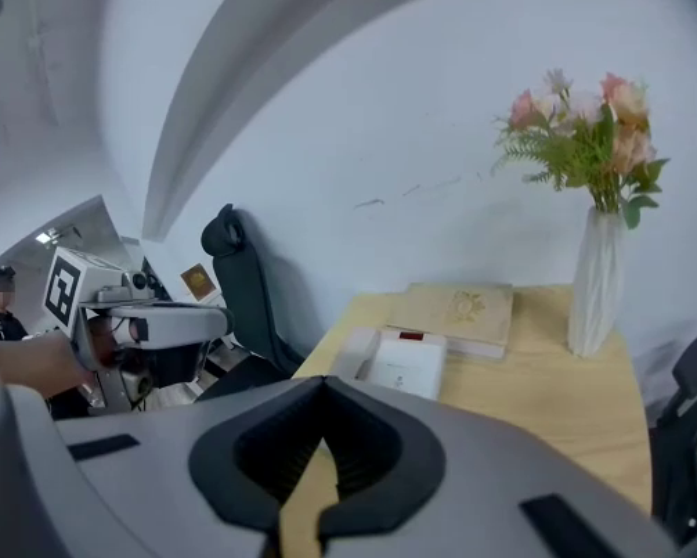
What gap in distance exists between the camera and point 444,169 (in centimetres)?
36.5

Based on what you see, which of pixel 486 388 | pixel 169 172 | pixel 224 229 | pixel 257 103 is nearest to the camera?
pixel 486 388

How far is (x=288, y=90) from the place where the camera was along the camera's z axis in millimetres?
395

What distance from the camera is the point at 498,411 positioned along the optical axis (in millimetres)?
237

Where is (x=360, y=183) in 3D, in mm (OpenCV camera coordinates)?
(30, -224, 465)

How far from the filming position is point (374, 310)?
1.819ft

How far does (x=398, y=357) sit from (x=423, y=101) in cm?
45.1

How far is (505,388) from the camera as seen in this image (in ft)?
0.846

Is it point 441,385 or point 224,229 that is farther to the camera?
point 224,229

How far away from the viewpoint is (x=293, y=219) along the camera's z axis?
0.632m

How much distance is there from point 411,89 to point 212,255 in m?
0.950

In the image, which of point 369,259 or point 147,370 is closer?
point 147,370

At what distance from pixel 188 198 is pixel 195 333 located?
3.912 feet

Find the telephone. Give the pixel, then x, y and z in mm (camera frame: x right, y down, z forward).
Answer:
(403,360), at (85, 125, 306)

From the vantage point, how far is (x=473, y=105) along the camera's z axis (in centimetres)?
27.4

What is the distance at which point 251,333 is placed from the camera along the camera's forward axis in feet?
2.631

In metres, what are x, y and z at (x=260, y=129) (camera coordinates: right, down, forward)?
(-0.247, -0.435, 0.496)

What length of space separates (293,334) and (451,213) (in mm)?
944
